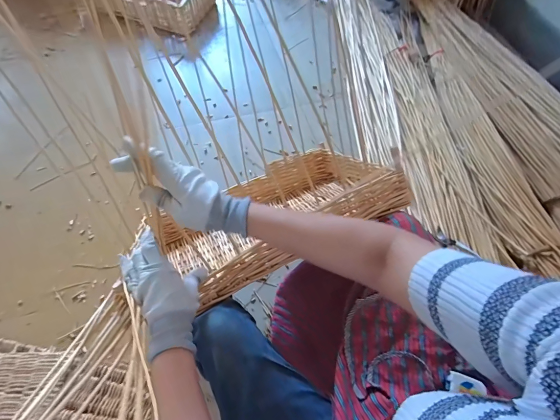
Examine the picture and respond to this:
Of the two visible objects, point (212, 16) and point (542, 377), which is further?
point (212, 16)

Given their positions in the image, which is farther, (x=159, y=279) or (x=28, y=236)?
(x=28, y=236)

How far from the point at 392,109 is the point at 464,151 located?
0.316m

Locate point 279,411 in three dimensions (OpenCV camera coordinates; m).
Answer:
(-0.001, 0.291, 0.444)

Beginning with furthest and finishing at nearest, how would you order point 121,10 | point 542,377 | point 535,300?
1. point 121,10
2. point 535,300
3. point 542,377

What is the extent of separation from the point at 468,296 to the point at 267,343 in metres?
0.333

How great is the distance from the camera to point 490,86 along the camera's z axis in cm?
123.5

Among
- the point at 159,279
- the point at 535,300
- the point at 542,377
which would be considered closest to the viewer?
the point at 542,377

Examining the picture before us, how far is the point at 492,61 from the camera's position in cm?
127.1

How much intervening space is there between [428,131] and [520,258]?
1.789ft

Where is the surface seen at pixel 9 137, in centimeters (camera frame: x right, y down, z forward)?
(-106.4, -28.5, 119.9)

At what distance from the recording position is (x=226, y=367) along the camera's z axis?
452 mm

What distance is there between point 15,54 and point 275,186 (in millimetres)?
1494

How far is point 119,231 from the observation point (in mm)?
922

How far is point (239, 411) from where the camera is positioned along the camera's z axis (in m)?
0.436

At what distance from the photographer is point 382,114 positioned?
123.1cm

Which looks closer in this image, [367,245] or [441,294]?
[441,294]

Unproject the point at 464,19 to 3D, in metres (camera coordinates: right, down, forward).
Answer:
(0.854, -0.886, 1.410)

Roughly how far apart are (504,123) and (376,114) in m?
0.479

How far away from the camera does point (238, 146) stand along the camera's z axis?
1148mm

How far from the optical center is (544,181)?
41.60 inches

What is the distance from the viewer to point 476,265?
28.9cm

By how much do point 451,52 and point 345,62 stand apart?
472mm
